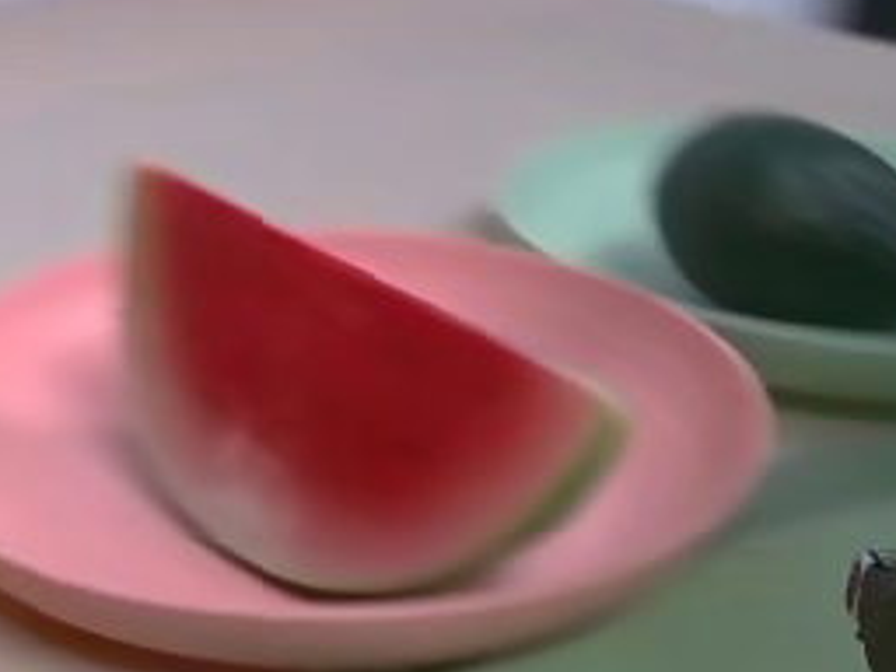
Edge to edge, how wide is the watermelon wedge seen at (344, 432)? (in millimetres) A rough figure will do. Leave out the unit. 63
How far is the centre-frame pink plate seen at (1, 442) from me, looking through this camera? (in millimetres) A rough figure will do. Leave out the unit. 316
